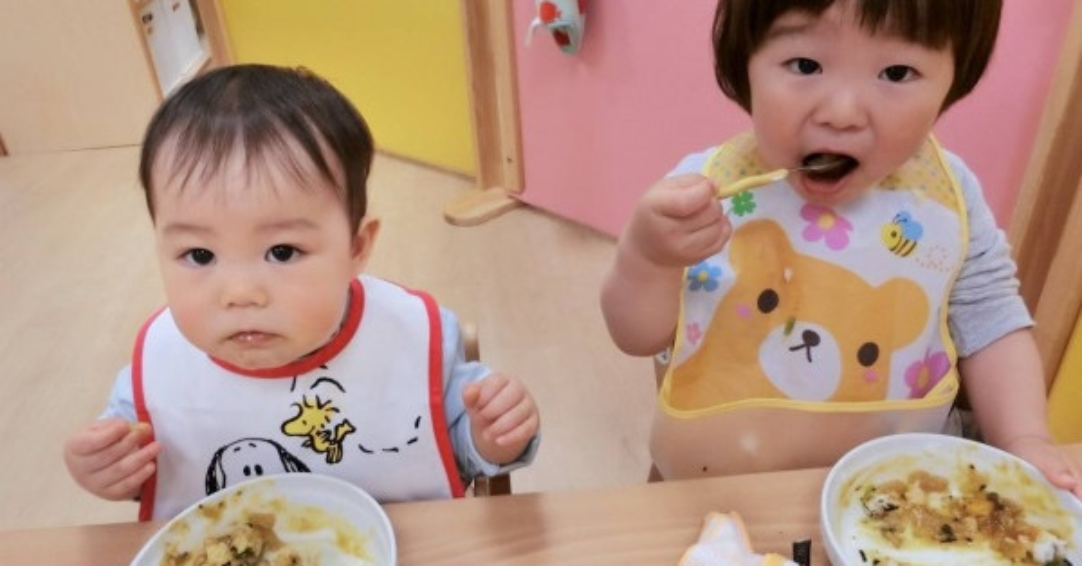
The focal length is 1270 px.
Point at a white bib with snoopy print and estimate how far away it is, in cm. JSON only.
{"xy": [302, 406], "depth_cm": 94.3}
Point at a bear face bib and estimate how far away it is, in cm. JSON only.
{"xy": [814, 323], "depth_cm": 98.4}
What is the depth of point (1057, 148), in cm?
131.1
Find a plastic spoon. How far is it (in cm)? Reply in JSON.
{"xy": [781, 173], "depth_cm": 88.7}
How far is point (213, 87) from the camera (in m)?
0.87
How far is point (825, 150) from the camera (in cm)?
88.9
